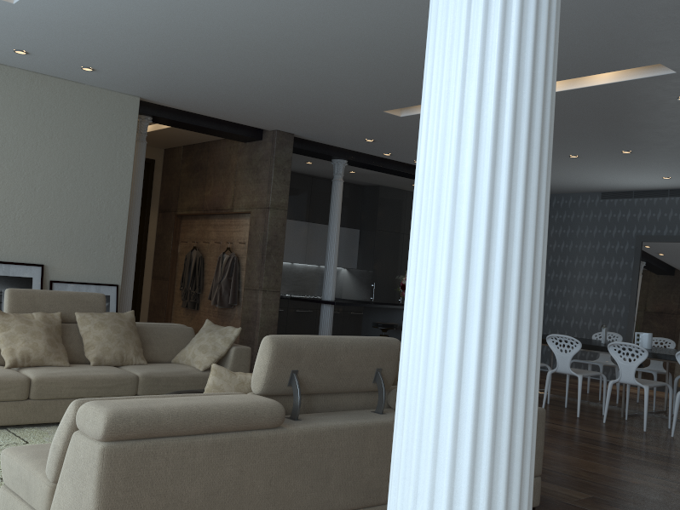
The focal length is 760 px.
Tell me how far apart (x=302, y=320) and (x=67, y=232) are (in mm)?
5368

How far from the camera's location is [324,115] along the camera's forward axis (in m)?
8.22

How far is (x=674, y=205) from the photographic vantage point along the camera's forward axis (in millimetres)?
11140

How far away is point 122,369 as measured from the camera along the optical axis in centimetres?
592

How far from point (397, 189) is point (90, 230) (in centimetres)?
702

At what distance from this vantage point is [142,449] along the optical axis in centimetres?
266

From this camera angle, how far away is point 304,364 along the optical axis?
332 centimetres

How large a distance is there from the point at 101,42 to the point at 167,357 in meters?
2.68

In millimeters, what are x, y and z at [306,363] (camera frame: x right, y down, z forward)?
(-146, 473, 3324)

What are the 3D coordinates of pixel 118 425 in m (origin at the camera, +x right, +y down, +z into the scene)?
(-0.75, 0.58, 2.60)

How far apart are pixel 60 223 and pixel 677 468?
5989mm

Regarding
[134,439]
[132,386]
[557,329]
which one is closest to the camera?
[134,439]

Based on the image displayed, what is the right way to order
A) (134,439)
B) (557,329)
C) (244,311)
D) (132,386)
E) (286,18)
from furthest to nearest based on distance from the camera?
(557,329) → (244,311) → (132,386) → (286,18) → (134,439)

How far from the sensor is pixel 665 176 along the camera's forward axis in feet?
33.5

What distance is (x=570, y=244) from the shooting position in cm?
1245

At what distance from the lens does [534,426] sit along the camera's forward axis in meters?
0.91

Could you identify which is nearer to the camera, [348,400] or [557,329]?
[348,400]

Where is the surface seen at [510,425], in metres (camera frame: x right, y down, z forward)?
(0.20, 0.20, 0.87)

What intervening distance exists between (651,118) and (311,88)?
326 centimetres

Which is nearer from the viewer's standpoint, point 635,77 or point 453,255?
point 453,255

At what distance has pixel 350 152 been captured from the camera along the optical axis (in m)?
10.4

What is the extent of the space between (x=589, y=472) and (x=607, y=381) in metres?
6.78
